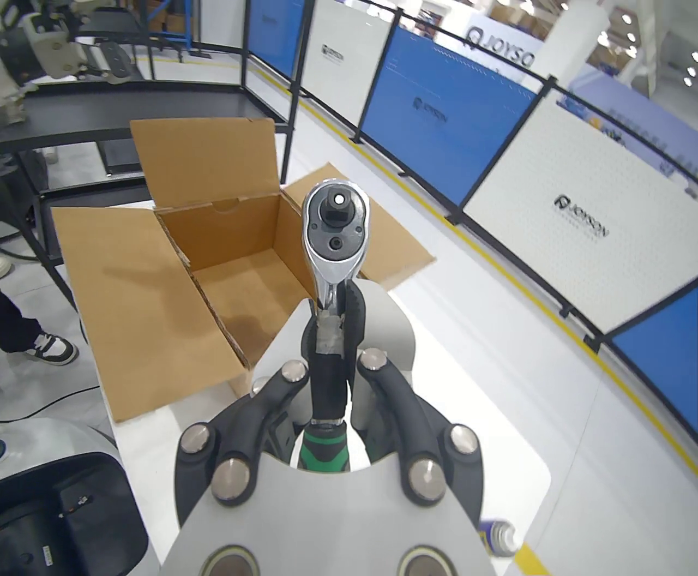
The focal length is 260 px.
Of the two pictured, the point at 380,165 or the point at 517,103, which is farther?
the point at 380,165

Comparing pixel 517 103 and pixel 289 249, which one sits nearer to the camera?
pixel 289 249

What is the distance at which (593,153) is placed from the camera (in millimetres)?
1509

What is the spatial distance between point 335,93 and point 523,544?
3.75 meters

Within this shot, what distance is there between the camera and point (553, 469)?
3.939ft

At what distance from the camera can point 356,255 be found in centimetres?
12.1

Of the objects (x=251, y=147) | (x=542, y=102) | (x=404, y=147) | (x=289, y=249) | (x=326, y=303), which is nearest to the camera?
(x=326, y=303)

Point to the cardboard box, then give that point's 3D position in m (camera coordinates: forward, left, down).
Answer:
[218, 257], at (0.537, 0.250, -0.071)

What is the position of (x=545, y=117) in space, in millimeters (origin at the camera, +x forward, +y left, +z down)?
(1620, -1383, -1191)

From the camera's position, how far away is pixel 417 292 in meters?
1.67

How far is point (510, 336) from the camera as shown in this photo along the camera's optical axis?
1.67m

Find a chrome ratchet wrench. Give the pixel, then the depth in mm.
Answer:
(334, 229), 120 mm

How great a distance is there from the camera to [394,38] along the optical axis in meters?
2.15

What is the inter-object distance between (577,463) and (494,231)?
5.304 feet

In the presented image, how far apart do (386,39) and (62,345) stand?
10.311 ft

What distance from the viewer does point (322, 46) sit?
265.4cm

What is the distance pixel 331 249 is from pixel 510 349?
1.85 meters

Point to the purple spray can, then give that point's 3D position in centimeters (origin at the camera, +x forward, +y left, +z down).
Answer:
(499, 538), at (31.4, -20.0, 30.4)

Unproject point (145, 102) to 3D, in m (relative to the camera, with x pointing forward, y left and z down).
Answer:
(0.710, 0.564, -0.559)

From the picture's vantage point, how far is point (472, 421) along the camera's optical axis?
1.650 ft
